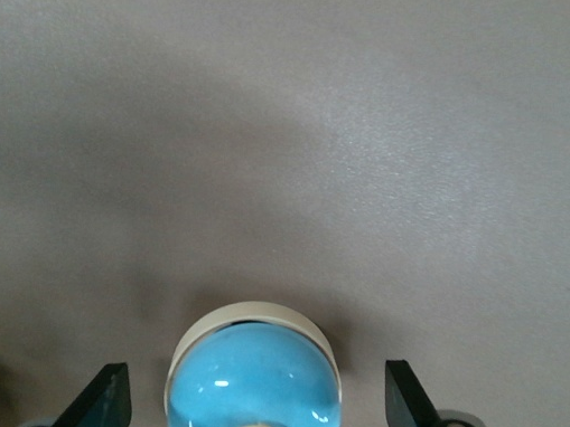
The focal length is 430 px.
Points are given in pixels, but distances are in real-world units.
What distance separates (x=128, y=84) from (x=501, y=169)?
0.449 ft

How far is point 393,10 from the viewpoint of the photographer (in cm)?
14.8

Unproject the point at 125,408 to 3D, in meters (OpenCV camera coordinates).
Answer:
(-0.054, 0.066, 0.146)

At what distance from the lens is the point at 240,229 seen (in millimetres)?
157

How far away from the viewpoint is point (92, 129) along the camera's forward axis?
0.149 metres

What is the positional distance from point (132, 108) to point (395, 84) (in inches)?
3.63

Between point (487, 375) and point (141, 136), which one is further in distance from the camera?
point (487, 375)

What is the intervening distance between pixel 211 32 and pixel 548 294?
159mm

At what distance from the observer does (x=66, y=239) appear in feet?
0.507

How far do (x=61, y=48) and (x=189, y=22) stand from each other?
0.145ft

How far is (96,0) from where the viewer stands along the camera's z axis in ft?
0.470

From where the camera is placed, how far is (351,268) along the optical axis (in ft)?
0.531

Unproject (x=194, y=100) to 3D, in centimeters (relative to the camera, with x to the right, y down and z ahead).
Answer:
(-3.1, -3.9, 15.0)

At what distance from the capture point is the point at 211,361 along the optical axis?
0.448 ft

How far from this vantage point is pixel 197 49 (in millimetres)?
147

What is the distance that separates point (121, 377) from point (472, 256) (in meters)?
0.132

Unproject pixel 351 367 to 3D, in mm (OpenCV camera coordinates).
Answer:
(26, 60, 168)

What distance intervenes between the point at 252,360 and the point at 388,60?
0.363 ft

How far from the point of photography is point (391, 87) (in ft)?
0.500
